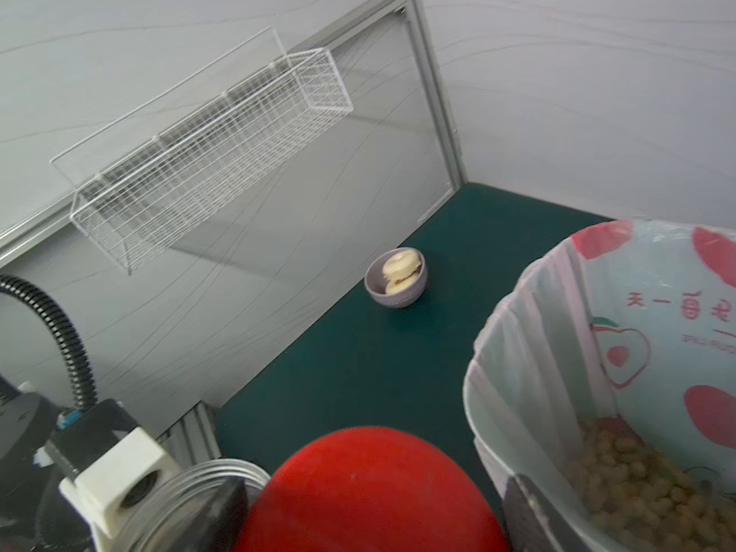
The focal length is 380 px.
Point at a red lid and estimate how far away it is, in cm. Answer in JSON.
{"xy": [374, 546], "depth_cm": 7.8}
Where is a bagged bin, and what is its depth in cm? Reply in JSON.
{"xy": [711, 333], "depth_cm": 28.2}
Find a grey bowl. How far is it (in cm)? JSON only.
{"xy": [404, 298], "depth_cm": 68.0}
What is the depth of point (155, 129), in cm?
58.3
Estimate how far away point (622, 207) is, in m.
0.653
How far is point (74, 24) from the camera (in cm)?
49.8
